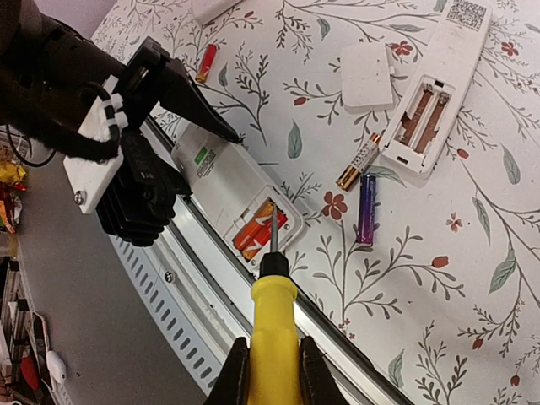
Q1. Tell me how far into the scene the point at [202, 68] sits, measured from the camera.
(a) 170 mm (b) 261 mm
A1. b

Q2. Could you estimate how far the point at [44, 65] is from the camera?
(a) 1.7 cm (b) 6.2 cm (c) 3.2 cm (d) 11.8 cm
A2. d

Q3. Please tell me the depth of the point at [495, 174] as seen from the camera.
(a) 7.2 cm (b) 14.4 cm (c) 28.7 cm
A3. b

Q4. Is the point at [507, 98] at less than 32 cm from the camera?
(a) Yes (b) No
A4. a

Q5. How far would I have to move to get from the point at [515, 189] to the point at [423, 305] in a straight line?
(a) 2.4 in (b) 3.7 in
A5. b

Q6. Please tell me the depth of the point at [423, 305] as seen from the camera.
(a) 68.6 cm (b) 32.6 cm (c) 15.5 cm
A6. c

